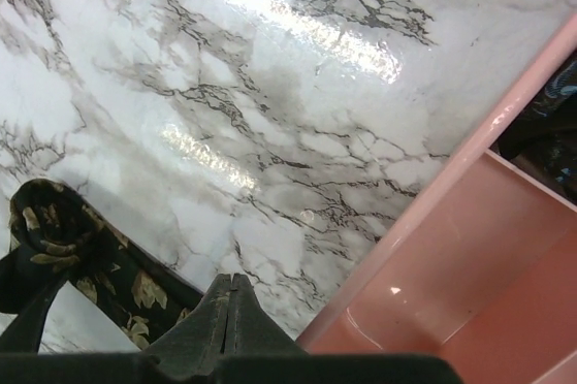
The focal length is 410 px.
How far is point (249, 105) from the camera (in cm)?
20.4
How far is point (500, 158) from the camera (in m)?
0.16
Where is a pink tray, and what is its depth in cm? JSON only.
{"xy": [468, 284], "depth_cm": 18.5}
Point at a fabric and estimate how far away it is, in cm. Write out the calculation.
Location: (59, 233)
Opposite edges: (11, 242), (198, 291)
Size in the image = sqrt((198 - 11)^2 + (291 - 242)^2) = 193 px
Actual size: about 11.0 cm
Depth = focal length * actual size / size in the image = 410 * 11.0 / 193 = 23.4 cm
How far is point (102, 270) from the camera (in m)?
0.26
